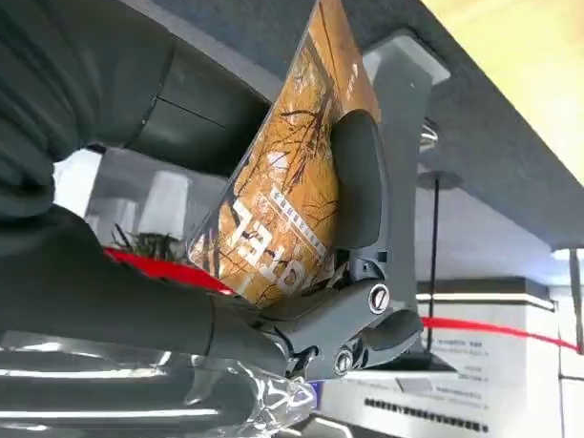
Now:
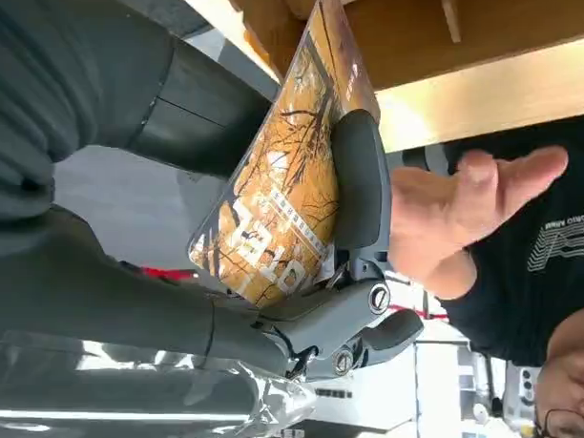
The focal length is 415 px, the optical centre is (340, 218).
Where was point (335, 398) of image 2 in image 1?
[469, 430]
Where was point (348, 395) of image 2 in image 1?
[484, 429]
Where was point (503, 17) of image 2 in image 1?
out of view
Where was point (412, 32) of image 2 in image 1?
out of view
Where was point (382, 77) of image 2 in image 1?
out of view
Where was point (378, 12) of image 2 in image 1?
out of view
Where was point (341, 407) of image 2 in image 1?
out of view
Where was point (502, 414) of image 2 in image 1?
out of view
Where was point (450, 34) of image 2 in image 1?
out of view
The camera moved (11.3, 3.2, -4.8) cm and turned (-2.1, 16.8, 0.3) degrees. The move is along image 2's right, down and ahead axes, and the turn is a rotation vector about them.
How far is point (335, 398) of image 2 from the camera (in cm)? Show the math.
Same point in image 1: (469, 430)
Lens distortion: small
With the camera's turn undone = (469, 430) rotated by (2.1, -16.8, -0.3) degrees = (343, 402)
Disparity in x = 343 - 335 = 8 px, too small to triangulate
Depth: about 541.3 cm
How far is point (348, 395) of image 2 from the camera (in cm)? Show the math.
Same point in image 1: (484, 429)
Lens distortion: small
With the camera's turn undone = (484, 429) rotated by (2.1, -16.8, -0.3) degrees = (357, 399)
Disparity in x = 357 - 348 = 9 px, too small to triangulate
Depth: about 537.9 cm
